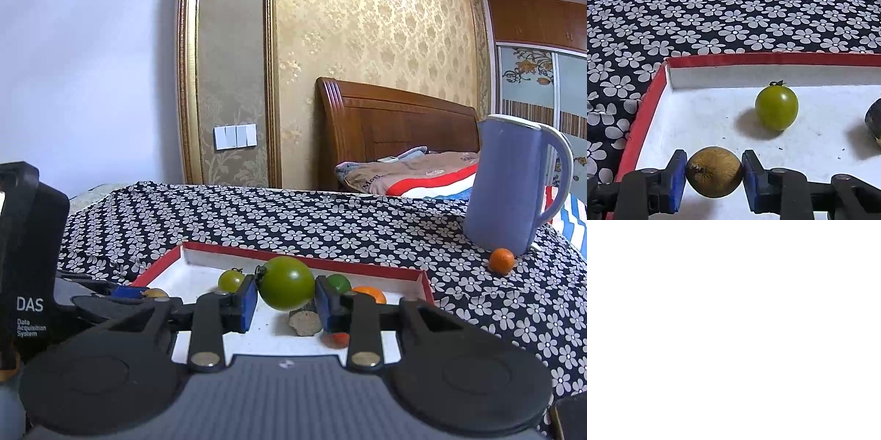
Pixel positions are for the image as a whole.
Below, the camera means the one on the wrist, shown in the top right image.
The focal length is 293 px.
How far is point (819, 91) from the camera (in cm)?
26.3
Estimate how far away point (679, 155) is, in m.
0.140
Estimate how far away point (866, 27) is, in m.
0.377
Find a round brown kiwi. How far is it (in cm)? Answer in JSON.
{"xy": [714, 171], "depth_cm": 13.7}
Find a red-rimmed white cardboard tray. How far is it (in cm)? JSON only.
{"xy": [810, 60], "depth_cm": 25.5}
